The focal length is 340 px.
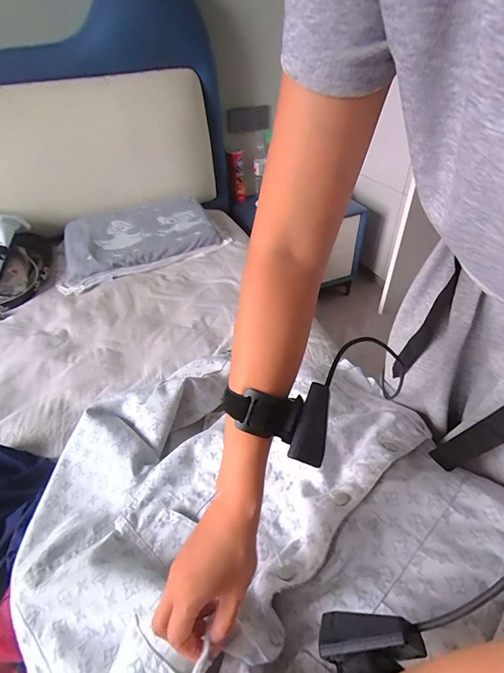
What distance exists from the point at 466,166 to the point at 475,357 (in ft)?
1.110

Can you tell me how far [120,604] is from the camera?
0.347 metres

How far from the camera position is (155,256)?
112.5 centimetres

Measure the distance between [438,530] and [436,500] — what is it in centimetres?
3.0

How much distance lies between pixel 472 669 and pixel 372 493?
0.217m

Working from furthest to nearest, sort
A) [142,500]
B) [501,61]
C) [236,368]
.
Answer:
1. [142,500]
2. [236,368]
3. [501,61]

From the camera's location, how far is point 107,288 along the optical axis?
1075 mm

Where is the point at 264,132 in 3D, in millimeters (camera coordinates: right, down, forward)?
(55, -868, 1427)

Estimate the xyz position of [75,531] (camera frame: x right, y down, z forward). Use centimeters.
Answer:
(-22.7, 25.1, 43.3)

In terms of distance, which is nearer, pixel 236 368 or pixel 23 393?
pixel 236 368

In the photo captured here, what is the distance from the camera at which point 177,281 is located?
107.8cm

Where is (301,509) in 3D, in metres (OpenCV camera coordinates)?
(0.061, 0.216, 0.420)

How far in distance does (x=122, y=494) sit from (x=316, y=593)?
282 millimetres

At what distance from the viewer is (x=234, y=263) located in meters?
1.092

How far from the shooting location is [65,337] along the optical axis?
907 mm

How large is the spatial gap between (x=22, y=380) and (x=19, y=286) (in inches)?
14.96

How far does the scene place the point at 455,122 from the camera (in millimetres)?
197

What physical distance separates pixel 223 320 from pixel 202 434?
17.56 inches

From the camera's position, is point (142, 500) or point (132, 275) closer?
point (142, 500)

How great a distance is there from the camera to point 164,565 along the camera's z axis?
1.311ft

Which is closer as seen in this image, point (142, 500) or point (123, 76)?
point (142, 500)

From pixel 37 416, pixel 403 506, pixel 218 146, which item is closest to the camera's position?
pixel 403 506

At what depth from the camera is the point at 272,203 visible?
0.838ft
